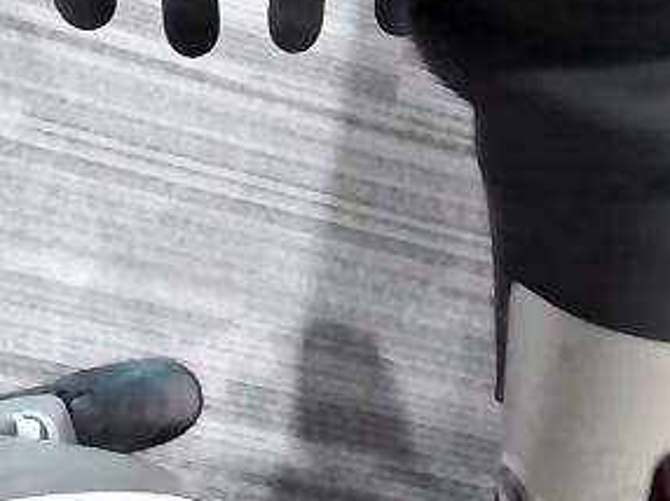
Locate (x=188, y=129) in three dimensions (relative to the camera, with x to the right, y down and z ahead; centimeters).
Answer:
(-12.6, -10.3, 59.0)

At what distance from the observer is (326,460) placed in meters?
0.597

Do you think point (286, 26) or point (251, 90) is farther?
point (251, 90)

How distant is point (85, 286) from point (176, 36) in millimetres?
406

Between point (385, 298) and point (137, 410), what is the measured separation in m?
0.229

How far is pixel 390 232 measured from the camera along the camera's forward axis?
632 mm

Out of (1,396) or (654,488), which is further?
(1,396)

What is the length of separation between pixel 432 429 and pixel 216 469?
184 mm

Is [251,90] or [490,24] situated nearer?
[490,24]

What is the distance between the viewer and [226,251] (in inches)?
23.21

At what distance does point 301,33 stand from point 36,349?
43.7 cm

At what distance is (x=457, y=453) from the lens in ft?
2.047

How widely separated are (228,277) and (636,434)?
521 millimetres

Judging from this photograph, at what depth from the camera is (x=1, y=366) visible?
53.5 cm

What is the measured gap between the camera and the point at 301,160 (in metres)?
0.615

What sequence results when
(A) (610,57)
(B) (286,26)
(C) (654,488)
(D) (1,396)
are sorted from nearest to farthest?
(A) (610,57), (C) (654,488), (B) (286,26), (D) (1,396)

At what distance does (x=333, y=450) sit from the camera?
599mm

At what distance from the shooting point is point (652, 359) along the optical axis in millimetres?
76

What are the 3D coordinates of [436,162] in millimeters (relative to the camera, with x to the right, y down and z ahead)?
(91, -81, 651)

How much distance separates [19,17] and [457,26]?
58.7 centimetres

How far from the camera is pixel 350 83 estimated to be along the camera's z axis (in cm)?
63.5

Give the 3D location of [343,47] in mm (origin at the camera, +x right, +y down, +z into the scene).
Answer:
(6, -184, 635)

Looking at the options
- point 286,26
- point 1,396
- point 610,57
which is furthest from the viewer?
point 1,396
